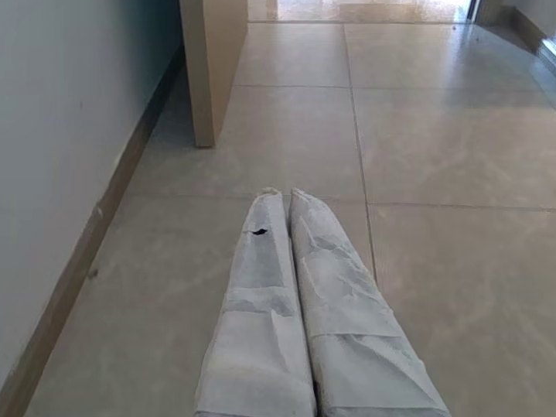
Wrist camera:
From the camera, how far is the surface at <440, 326>? (in mm) about 942 mm
Compare the surface at <398, 257> with the surface at <253, 49>: which one is closer to the camera? the surface at <398, 257>
camera to the surface at <196, 211> distance pls
(in mm) about 1192 mm
Give me the depth of the surface at <416, 147>. (in mm) about 1426 mm
If I'm looking through this camera, how far away is the surface at <110, 36>? (in mm) about 1154 mm
how far is the surface at <416, 147> from the surface at <440, 326> in real life
(in mm) about 624 mm
Estimate depth: the surface at <458, 197>. (in mm) about 1251 mm
If you stretched a string from the surface at <398, 257> straight to the surface at <253, 49>, how long would it be? (in mm) about 1177 mm
